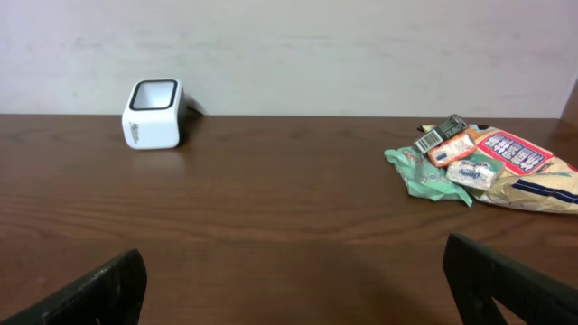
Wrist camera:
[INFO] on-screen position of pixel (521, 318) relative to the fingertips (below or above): below
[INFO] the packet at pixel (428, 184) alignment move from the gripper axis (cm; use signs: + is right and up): 18, -11
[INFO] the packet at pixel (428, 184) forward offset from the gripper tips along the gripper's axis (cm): 25
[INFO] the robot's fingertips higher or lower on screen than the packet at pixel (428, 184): lower
